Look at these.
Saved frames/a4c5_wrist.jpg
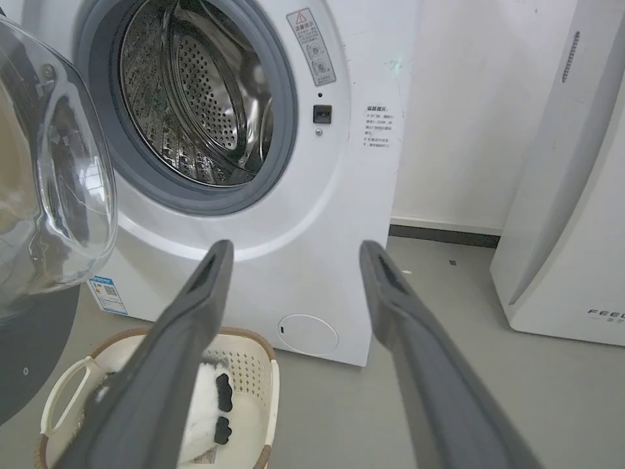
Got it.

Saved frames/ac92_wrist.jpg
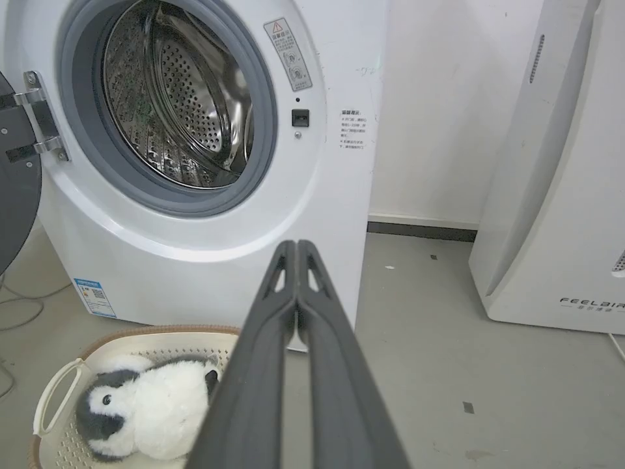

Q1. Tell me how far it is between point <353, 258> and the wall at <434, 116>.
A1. 540 mm

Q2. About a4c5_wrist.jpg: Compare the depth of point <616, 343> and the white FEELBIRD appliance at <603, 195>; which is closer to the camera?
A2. the white FEELBIRD appliance at <603, 195>

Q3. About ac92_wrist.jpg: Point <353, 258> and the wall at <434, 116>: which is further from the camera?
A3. the wall at <434, 116>

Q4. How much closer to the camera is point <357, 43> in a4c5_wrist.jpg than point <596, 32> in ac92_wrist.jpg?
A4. 101 mm

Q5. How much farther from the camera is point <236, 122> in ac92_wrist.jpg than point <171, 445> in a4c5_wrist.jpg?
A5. 744 mm

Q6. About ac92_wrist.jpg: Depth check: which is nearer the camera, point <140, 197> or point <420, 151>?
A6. point <140, 197>

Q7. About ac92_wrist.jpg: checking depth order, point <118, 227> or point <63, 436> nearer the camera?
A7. point <63, 436>

